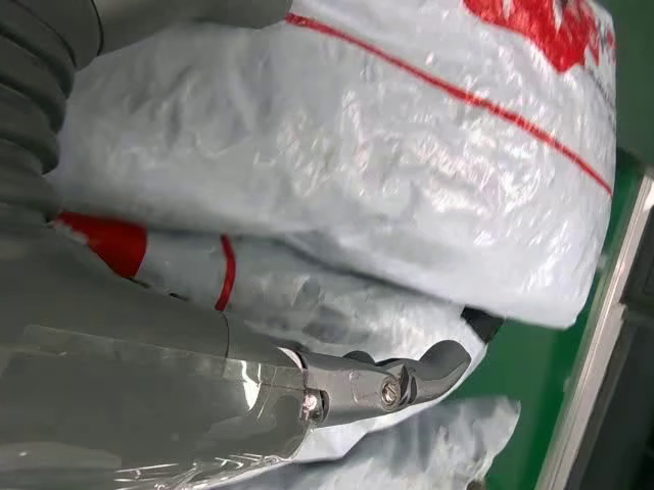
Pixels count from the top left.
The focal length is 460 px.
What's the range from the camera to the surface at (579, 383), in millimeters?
749

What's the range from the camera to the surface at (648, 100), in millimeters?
496

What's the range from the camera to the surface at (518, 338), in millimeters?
595

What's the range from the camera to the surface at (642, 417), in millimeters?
2931

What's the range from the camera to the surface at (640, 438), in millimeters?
2950

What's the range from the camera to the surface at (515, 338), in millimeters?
590

